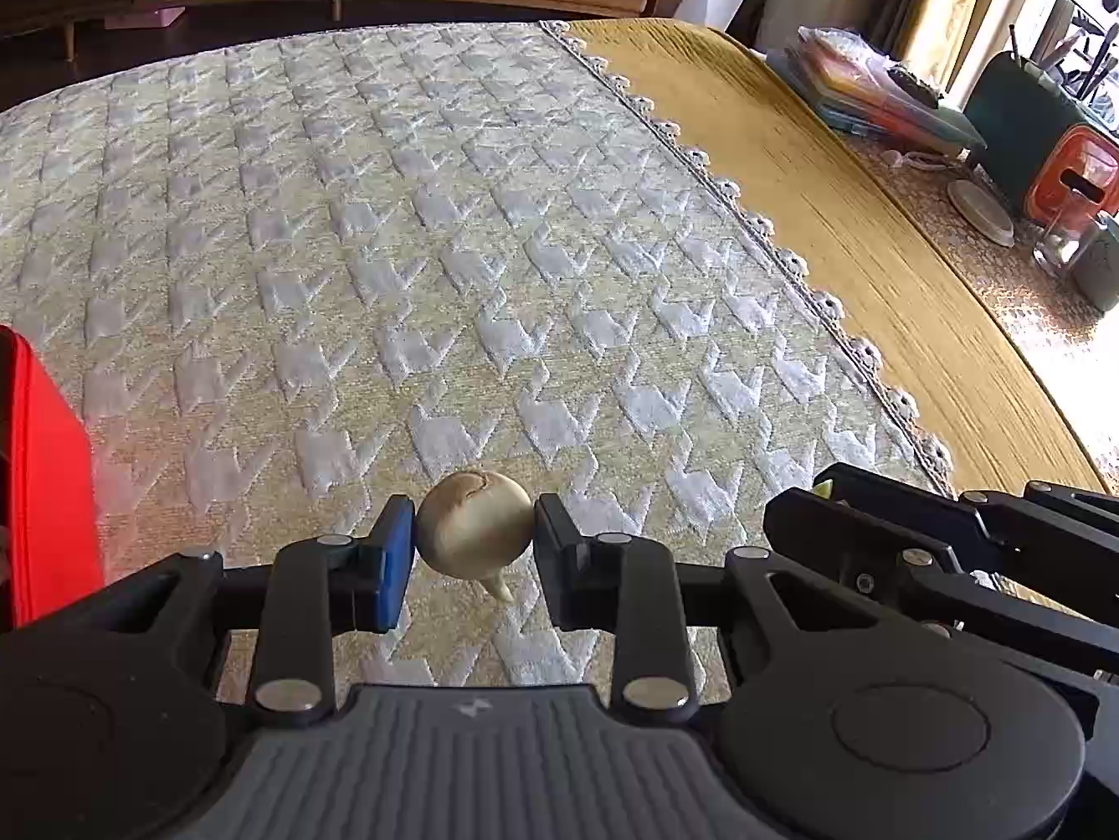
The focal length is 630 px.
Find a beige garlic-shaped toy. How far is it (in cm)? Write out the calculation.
Location: (477, 522)
Opposite edges: (455, 576), (502, 475)
Size in the image = sqrt((502 - 455)^2 + (576 - 475)^2) = 111 px
Actual size: about 2.6 cm
Depth = focal length * actual size / size in the image = 630 * 2.6 / 111 = 14.8 cm
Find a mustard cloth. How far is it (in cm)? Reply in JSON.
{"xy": [947, 352], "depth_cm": 30.7}
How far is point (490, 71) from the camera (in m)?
0.431
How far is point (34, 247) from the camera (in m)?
0.281
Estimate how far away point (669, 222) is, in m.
0.340
